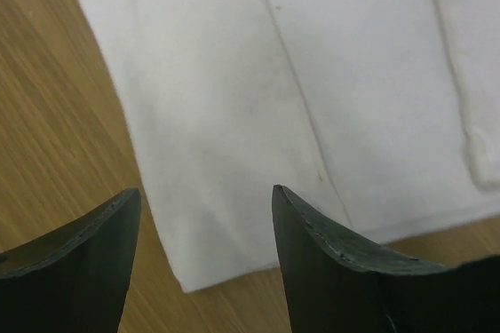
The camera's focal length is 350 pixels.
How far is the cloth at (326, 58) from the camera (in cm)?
18.3
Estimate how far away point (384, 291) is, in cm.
5.0
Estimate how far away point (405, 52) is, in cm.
16.1
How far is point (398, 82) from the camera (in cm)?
16.4
